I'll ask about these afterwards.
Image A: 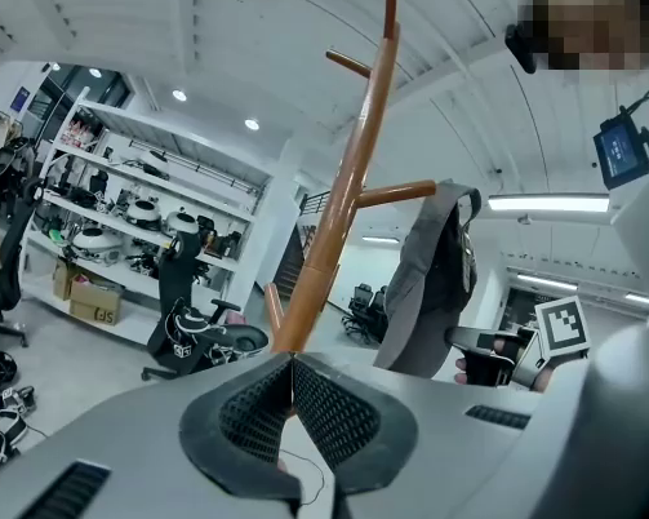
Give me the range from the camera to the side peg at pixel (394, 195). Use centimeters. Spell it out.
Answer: twenty centimetres
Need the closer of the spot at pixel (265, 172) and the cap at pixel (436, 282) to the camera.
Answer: the cap at pixel (436, 282)
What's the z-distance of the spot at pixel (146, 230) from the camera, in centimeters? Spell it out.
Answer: one hundred twenty-four centimetres
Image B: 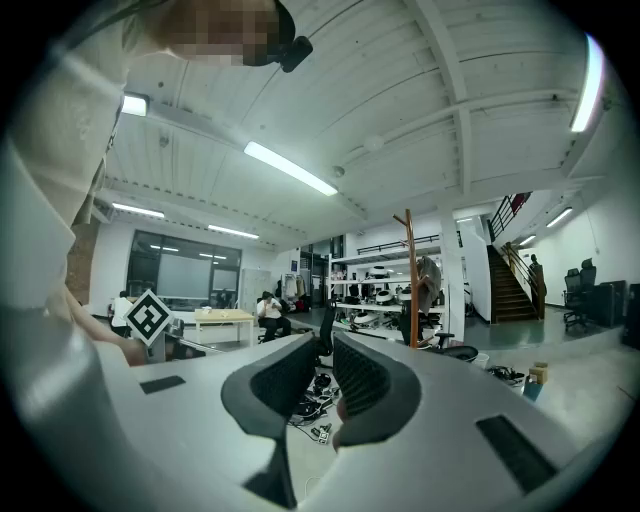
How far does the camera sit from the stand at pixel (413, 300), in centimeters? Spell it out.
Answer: sixty-four centimetres
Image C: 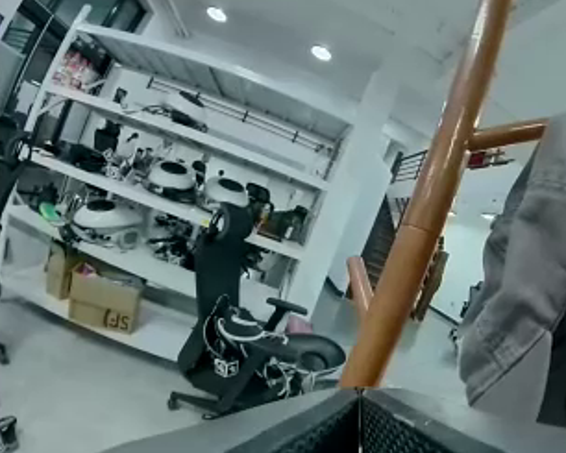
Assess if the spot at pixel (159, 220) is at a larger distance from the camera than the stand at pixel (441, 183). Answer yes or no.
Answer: yes
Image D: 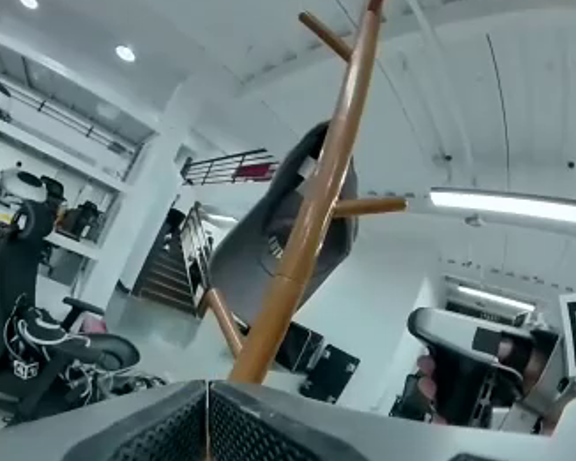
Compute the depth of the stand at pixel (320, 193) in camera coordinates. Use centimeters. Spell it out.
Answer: twenty-seven centimetres
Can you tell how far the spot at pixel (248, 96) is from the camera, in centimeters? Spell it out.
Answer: two hundred twenty-four centimetres
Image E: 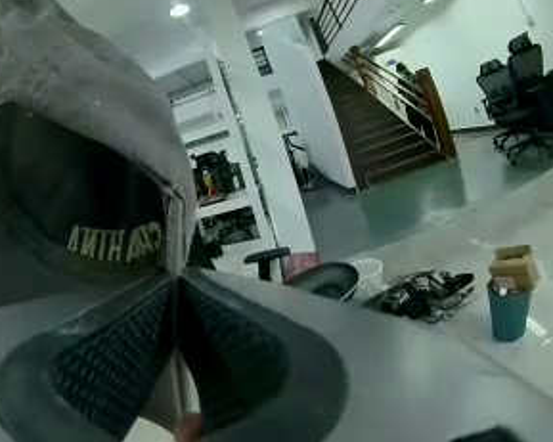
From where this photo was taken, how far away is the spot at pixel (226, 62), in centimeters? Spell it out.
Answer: one hundred seventy-two centimetres
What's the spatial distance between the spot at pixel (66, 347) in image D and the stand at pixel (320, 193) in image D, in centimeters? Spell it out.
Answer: ninety-eight centimetres
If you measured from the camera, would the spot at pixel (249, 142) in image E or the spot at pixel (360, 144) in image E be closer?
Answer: the spot at pixel (249, 142) in image E
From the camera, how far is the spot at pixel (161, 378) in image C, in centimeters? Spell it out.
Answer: one hundred sixty-two centimetres
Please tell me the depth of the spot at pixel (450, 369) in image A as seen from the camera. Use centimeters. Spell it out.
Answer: three hundred eleven centimetres
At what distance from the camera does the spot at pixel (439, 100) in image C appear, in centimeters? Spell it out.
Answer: two hundred eighteen centimetres
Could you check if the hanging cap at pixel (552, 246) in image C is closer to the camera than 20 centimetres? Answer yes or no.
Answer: yes
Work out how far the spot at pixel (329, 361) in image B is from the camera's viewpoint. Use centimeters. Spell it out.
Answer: two hundred twenty-four centimetres
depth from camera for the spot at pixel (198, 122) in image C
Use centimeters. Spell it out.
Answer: one hundred seventy-two centimetres
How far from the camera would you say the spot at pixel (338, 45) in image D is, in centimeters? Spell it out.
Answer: thirty-three centimetres
